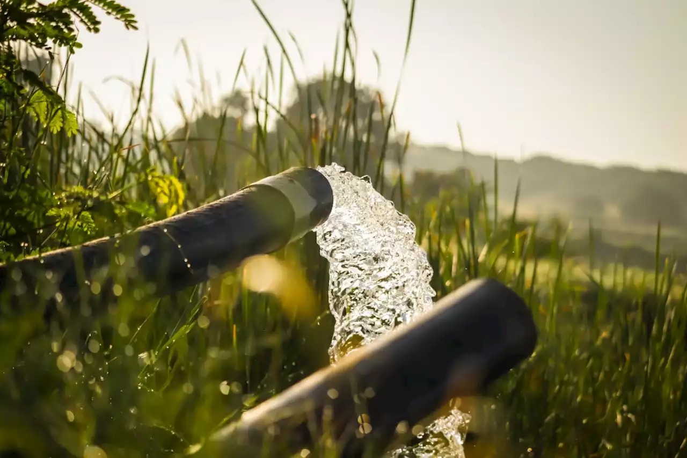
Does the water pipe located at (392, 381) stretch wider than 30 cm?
No

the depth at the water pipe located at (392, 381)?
Its depth is about 118.9 cm.

